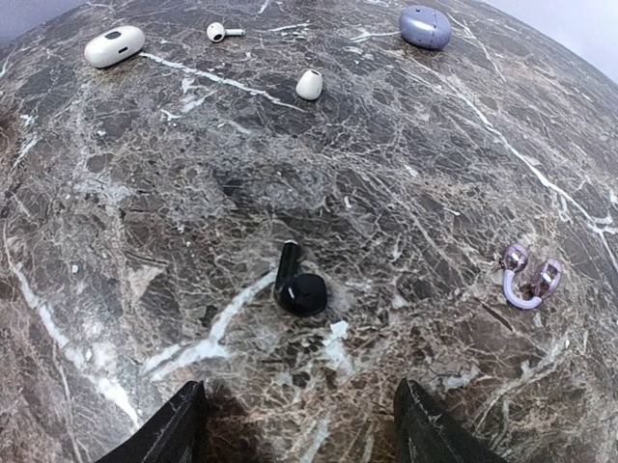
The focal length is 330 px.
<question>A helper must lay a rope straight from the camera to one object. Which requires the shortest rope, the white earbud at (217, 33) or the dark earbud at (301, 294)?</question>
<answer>the dark earbud</answer>
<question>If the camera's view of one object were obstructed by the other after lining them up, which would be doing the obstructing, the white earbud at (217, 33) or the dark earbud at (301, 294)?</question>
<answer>the dark earbud</answer>
